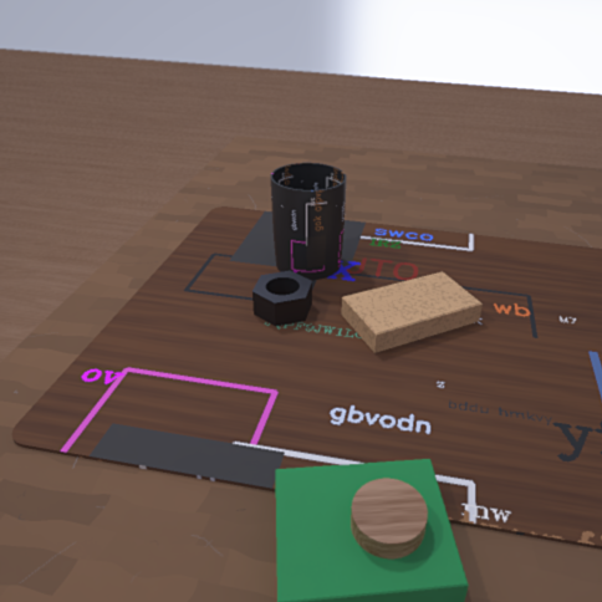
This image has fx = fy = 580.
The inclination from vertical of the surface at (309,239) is 1°.
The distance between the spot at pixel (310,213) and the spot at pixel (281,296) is 6 centimetres.
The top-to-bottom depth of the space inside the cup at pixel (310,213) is 6 centimetres.
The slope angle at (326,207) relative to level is 90°.
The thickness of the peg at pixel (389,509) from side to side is 3 centimetres.
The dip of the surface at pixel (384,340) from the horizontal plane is 90°.
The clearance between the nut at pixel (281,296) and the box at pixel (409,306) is 2 centimetres.
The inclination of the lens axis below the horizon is 34°.
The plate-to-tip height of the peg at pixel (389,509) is 1 centimetre.
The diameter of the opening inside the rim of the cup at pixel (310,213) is 5 centimetres.
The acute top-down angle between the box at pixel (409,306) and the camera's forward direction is 67°.
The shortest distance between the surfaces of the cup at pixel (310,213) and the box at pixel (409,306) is 4 centimetres.
